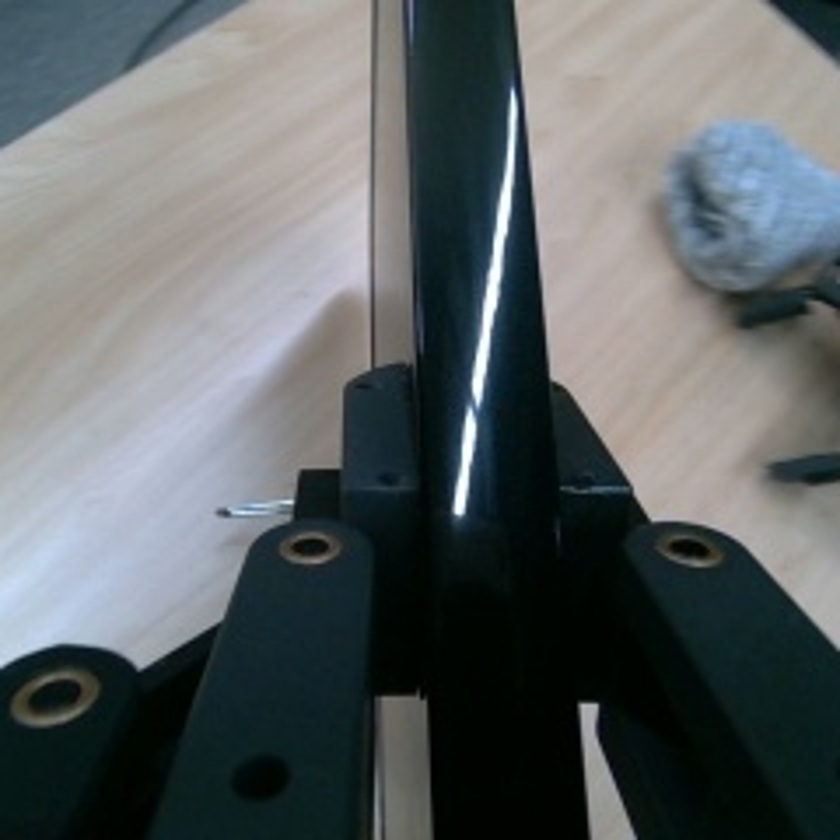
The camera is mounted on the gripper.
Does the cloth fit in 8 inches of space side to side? yes
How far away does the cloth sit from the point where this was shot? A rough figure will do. 17 inches or so.
